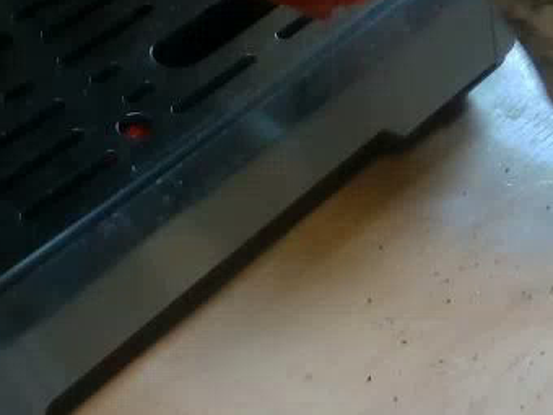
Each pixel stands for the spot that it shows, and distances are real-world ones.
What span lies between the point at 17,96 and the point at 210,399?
11.3 centimetres

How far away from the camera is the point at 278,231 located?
343 mm

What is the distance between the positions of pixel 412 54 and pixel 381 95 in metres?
0.018

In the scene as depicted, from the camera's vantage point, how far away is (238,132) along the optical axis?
0.980 ft

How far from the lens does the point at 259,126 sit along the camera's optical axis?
302 millimetres

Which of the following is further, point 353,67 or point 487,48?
point 487,48

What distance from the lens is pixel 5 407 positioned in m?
0.251

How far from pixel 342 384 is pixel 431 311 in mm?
41

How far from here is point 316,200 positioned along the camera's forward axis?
35.3cm

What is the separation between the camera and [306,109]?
312 mm

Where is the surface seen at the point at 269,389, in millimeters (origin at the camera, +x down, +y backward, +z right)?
(55, -295, -2)

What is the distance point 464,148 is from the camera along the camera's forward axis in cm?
37.3

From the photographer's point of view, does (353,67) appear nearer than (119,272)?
No

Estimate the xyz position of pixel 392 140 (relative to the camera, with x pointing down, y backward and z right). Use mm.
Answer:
(-24, -362, 41)

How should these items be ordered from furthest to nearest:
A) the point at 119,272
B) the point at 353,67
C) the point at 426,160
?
the point at 426,160 → the point at 353,67 → the point at 119,272

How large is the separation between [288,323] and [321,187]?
6.3cm

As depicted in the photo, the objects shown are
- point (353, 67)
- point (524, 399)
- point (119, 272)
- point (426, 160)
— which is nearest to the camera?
point (119, 272)

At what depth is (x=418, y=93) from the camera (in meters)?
0.354

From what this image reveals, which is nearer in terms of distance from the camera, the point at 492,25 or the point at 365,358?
the point at 365,358

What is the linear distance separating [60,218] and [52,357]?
0.039m

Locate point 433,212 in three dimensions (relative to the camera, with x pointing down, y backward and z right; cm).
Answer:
(0.2, -34.9, 5.4)

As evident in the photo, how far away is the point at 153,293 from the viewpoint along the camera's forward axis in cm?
28.2

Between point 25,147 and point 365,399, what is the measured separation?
0.126 m
